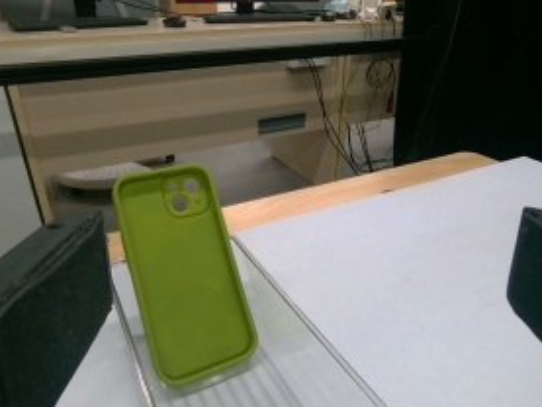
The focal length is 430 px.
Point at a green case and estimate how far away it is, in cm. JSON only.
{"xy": [196, 319], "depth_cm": 31.0}
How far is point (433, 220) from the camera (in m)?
0.506
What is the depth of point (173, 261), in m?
0.315
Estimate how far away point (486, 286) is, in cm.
39.4
